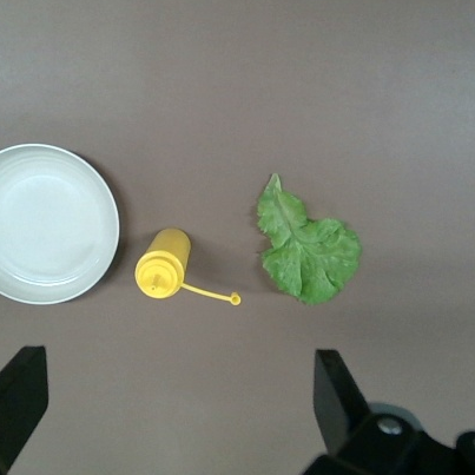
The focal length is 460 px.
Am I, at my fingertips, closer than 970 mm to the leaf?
Yes

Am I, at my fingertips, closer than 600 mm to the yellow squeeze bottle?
Yes

